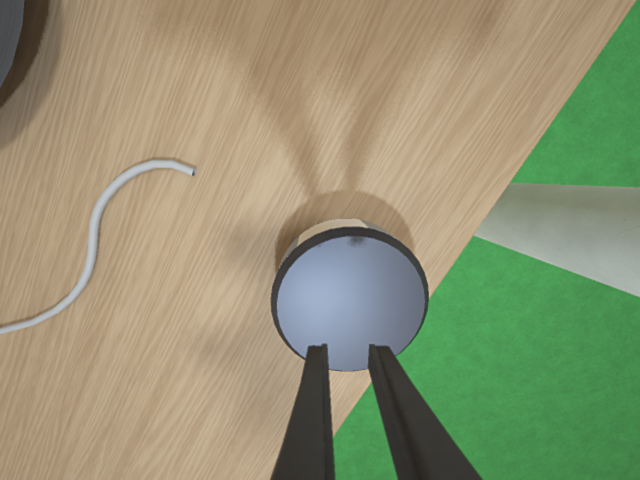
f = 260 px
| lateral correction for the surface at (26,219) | left |
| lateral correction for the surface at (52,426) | left |
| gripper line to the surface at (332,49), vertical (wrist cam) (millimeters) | 121 up |
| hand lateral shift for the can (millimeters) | 6 to the right |
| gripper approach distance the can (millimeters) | 51 |
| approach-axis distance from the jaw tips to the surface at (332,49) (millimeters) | 84 |
